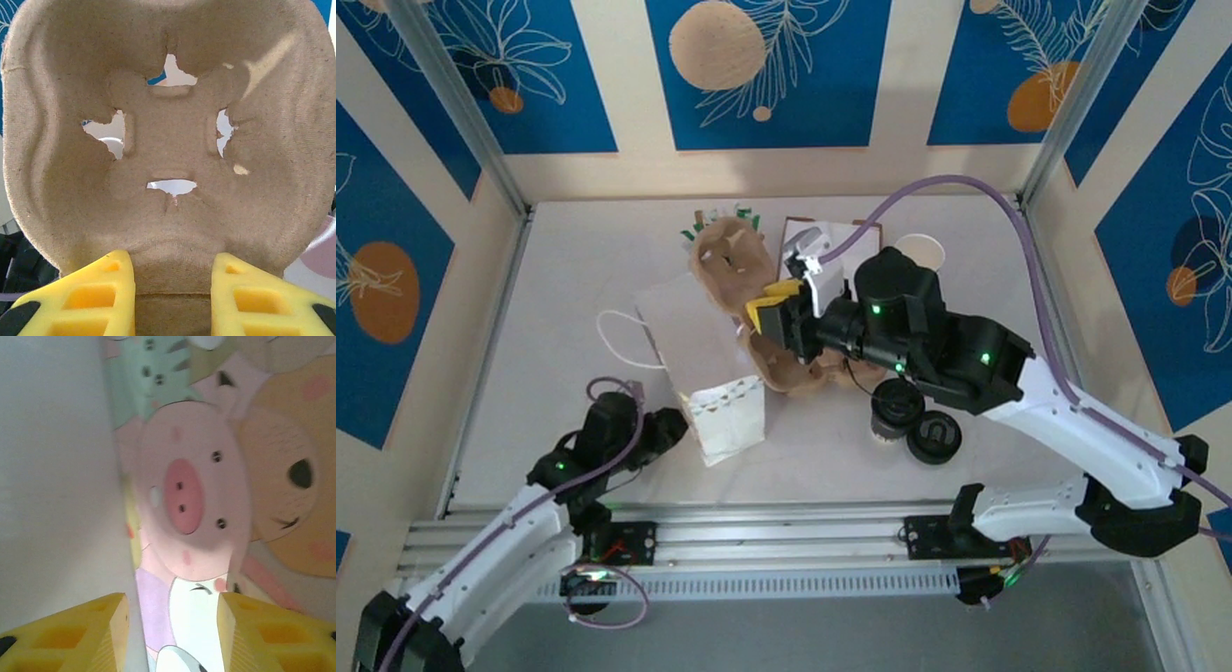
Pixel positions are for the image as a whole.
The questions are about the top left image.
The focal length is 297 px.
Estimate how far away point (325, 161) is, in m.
0.092
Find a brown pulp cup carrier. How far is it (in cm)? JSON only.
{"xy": [165, 126], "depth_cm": 13.1}
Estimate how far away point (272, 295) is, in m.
0.071
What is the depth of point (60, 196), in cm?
9.7
